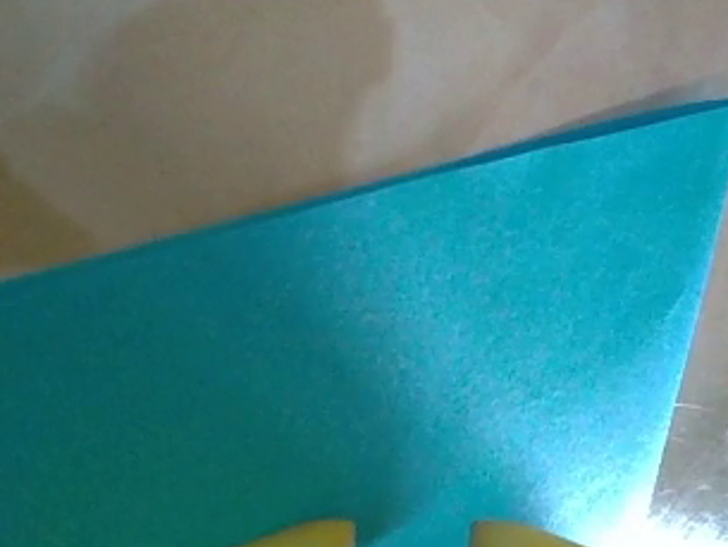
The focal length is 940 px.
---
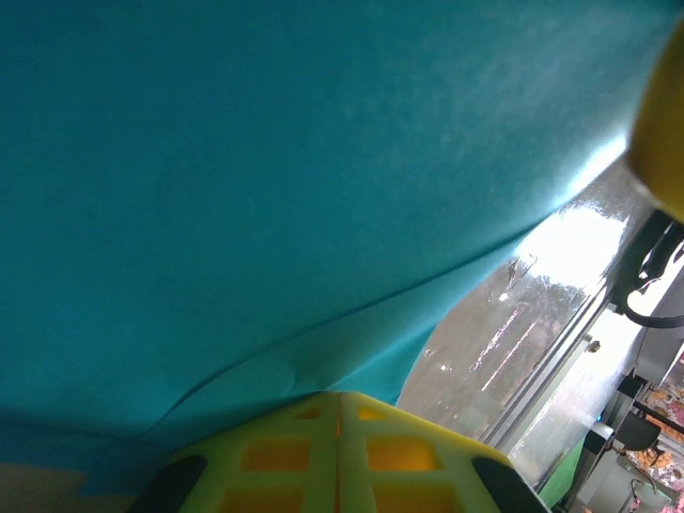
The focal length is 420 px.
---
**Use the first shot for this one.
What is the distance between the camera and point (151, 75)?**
Approximately 0.061 m.

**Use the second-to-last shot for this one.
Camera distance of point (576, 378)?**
Its depth is about 0.114 m.

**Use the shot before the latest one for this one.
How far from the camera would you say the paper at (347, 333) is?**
About 0.083 m from the camera.

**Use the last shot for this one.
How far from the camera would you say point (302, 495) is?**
The camera is 0.056 m from point (302, 495).

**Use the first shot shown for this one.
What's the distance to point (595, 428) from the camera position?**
That's 0.123 m.

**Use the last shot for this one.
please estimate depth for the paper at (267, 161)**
Approximately 0.057 m.

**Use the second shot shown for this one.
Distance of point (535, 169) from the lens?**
Estimated at 0.109 m.

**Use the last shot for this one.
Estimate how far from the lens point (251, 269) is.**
Estimated at 0.064 m.

